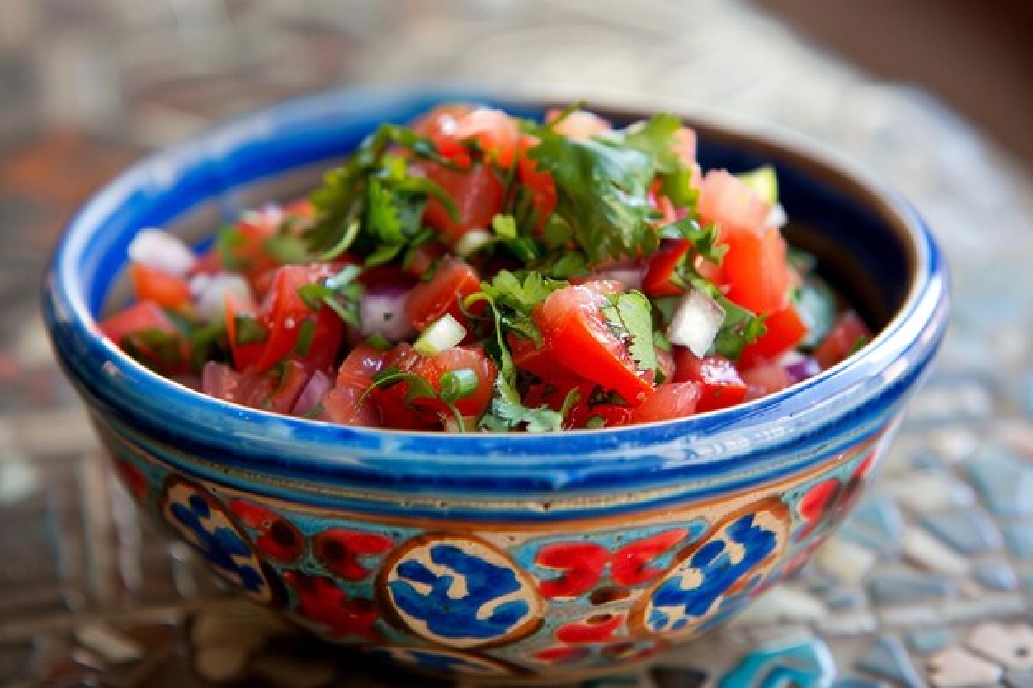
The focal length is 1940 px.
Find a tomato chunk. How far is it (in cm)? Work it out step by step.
Position in the image: (589, 340)
Endpoints: (550, 294), (639, 401)
Apparent size = √((639 − 550)² + (401 − 294)²) = 139 px
Real size ≈ 2.2 cm
Distance from the camera = focal length × real size / apparent size = 1940 × 2.2 / 139 = 30.7 cm
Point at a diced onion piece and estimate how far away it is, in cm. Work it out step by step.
Position in the image: (162, 251)
Endpoints: (132, 241), (193, 263)
Apparent size = √((193 − 132)² + (263 − 241)²) = 65 px
Real size ≈ 1.3 cm
Distance from the camera = focal length × real size / apparent size = 1940 × 1.3 / 65 = 38.8 cm
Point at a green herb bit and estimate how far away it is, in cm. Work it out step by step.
Position in the image: (601, 193)
Endpoints: (548, 127), (646, 253)
Apparent size = √((646 − 548)² + (253 − 127)²) = 160 px
Real size ≈ 2.7 cm
Distance from the camera = focal length × real size / apparent size = 1940 × 2.7 / 160 = 32.7 cm
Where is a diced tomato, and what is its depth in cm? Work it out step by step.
Position in the image: (433, 376)
Endpoints: (377, 403), (495, 367)
Apparent size = √((495 − 377)² + (403 − 367)²) = 123 px
Real size ≈ 2.0 cm
Distance from the camera = focal length × real size / apparent size = 1940 × 2.0 / 123 = 31.5 cm
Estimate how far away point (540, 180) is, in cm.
34.5
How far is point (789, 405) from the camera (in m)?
0.298
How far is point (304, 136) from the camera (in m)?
0.417
